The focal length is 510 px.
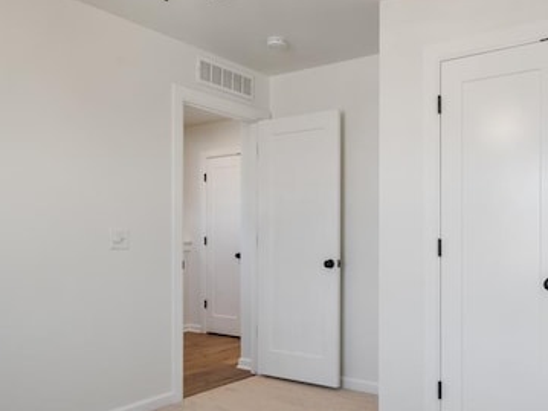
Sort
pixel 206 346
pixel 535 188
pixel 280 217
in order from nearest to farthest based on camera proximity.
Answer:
pixel 535 188, pixel 280 217, pixel 206 346

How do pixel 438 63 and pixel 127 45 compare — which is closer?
pixel 438 63

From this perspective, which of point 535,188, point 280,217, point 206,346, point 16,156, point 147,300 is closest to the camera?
point 535,188

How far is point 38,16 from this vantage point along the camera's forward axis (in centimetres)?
308

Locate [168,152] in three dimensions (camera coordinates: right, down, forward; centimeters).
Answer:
(-70, -36, 366)

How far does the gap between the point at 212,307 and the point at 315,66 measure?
3.28m

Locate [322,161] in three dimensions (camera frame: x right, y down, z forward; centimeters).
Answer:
(39, -34, 395)

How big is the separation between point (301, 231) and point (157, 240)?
3.59 ft

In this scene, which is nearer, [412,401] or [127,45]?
[412,401]

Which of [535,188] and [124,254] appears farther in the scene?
[124,254]

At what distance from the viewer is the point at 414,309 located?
2703 mm

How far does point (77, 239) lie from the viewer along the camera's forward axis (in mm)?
3183

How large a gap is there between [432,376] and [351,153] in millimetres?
1896

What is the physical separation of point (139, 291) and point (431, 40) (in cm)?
238

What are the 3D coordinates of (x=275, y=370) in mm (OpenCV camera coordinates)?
(23, 1348, 4146)

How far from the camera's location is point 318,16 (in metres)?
3.18

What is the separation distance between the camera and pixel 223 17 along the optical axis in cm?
330

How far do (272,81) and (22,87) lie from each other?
2.02m

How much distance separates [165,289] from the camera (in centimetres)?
361

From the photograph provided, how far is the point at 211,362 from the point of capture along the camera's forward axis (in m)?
4.73

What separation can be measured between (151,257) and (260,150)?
1.33 metres

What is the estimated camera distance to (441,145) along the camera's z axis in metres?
2.63

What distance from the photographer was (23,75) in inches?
118
